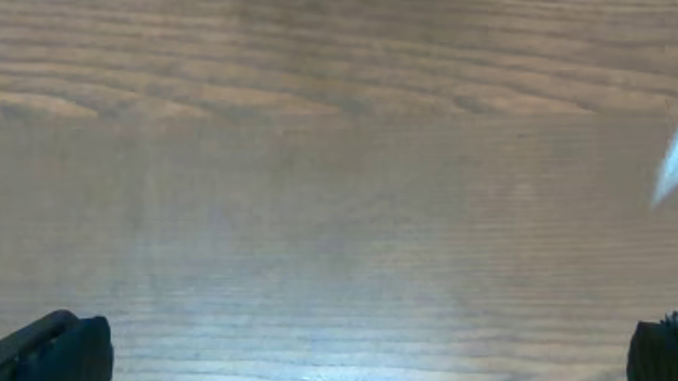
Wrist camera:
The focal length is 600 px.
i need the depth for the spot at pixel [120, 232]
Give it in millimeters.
395 millimeters from the camera.
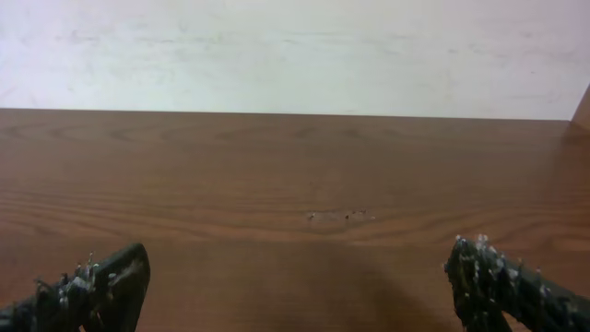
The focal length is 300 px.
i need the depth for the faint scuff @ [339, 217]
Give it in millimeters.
356 millimeters from the camera.
